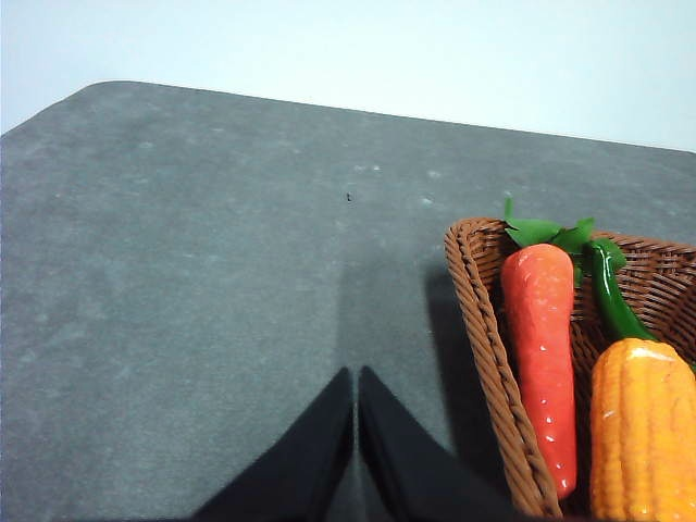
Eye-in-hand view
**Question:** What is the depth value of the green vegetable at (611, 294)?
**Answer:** 12.1 in

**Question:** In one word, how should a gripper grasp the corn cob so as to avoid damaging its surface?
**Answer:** Gently

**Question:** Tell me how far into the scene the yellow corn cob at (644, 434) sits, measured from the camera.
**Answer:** 8.0 in

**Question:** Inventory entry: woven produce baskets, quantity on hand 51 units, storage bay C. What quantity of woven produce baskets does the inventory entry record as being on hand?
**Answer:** 51 units

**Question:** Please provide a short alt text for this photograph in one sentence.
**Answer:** A brown wicker basket of colourful vegetables rests on a dark grey surface.

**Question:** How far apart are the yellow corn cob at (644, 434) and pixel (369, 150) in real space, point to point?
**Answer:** 17.9 in

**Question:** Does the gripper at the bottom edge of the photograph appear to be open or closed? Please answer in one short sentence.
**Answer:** The gripper appears to be closed, as its two dark fingers are nearly touching.

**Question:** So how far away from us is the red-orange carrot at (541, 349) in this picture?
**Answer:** 10.0 in

